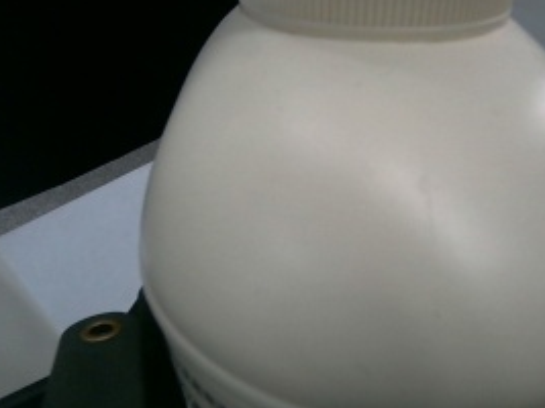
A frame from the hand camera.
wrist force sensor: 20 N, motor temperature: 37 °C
Operator: How far is the spot at pixel (33,337) from me, looking through this camera (centimetres)?
Robot: Approximately 21.5 cm.
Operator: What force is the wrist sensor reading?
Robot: The wrist force sensor reads 20 N.
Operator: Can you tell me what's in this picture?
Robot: A smooth off-white plastic container with a ribbed cap fills most of the view, with a dark green piece holding a brass-coloured ring at the lower left and a pale surface and black area behind.
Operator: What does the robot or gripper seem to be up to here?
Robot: It seems to be moving in close to a container, perhaps to grasp it, though a single photo can't confirm that.
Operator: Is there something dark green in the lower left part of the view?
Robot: Yes, there is.
Operator: Of the spot at pixel (33,315) and the point seen at (384,231), which is a longer way from the camera?
Robot: The spot at pixel (33,315).
